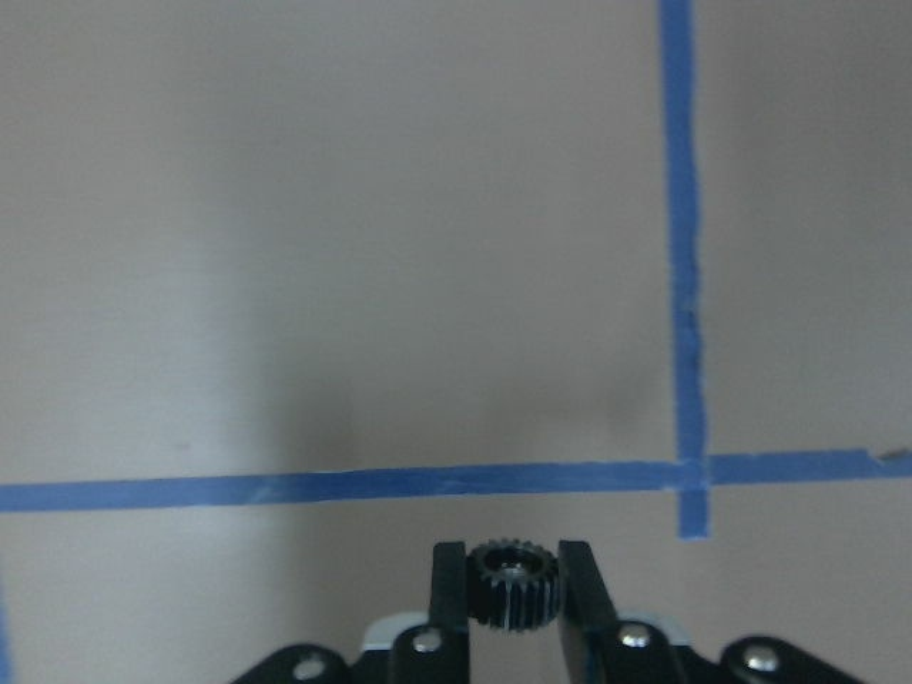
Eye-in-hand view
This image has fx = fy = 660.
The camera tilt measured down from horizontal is 81 deg.
